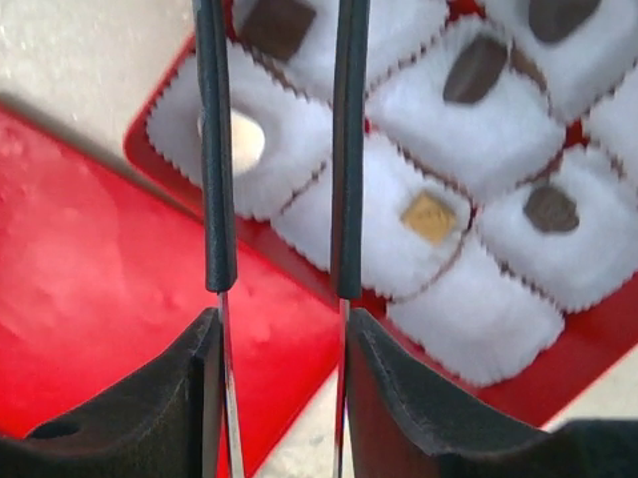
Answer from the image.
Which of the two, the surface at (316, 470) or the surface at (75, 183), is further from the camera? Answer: surface at (316, 470)
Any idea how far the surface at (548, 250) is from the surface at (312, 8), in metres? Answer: 0.175
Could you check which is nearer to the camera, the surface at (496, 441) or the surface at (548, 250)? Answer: surface at (496, 441)
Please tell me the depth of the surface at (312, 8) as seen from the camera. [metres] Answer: 0.268
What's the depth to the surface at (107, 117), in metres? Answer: 0.296
